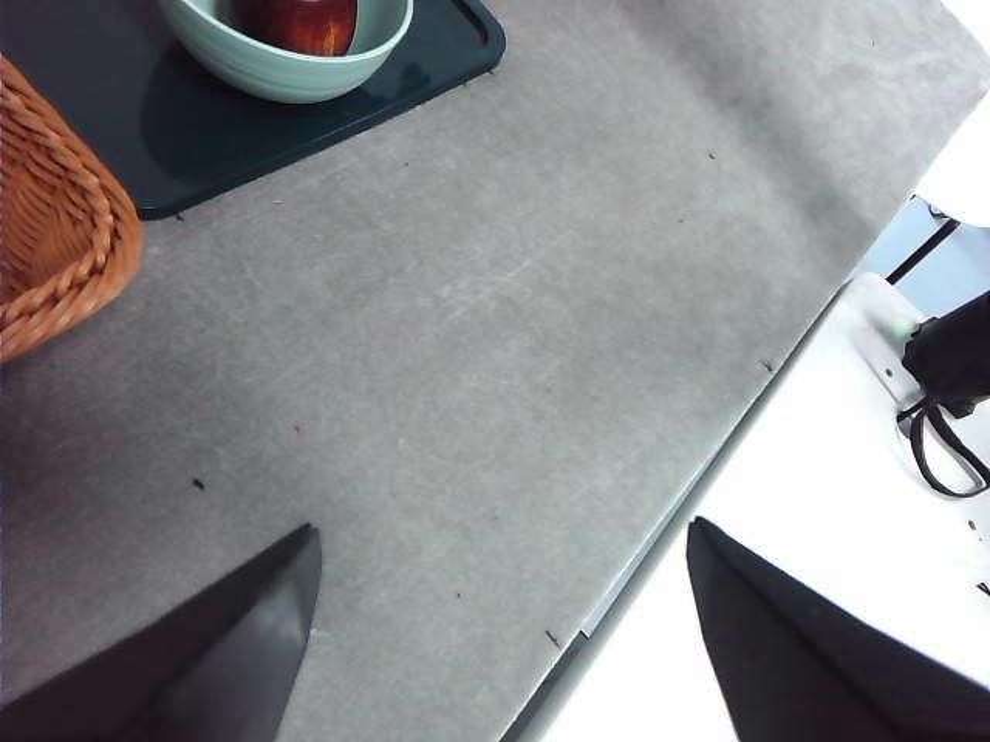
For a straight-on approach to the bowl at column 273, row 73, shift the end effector 10.5 centimetres to the left and 8.6 centimetres up.
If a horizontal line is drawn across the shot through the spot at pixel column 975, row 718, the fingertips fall above it.
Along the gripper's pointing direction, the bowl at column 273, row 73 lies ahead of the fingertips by 23.4 centimetres.
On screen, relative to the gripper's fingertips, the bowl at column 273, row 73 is higher.
